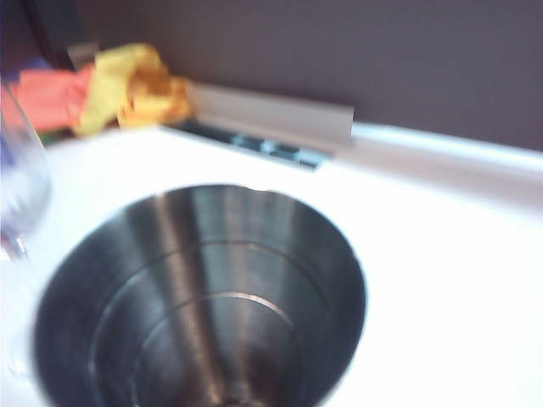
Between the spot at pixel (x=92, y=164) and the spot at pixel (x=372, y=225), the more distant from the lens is the spot at pixel (x=92, y=164).
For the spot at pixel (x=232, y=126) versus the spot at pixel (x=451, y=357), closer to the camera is the spot at pixel (x=451, y=357).
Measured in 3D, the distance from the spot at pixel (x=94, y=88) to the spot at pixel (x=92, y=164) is 175mm.
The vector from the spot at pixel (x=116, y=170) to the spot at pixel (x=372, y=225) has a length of 369mm.
